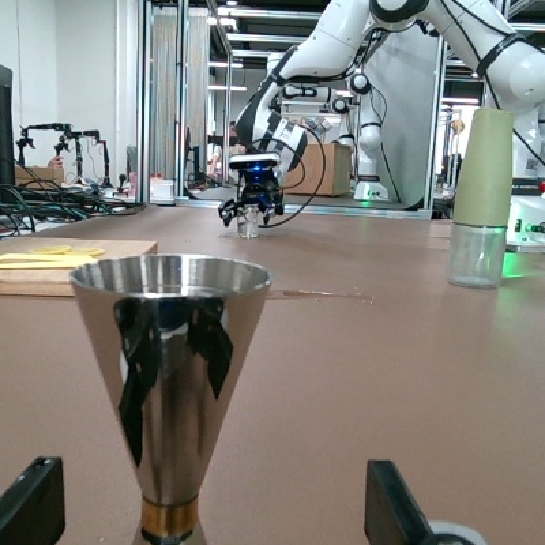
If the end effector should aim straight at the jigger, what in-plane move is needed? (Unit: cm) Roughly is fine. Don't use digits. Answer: one centimetre left, then six centimetres up
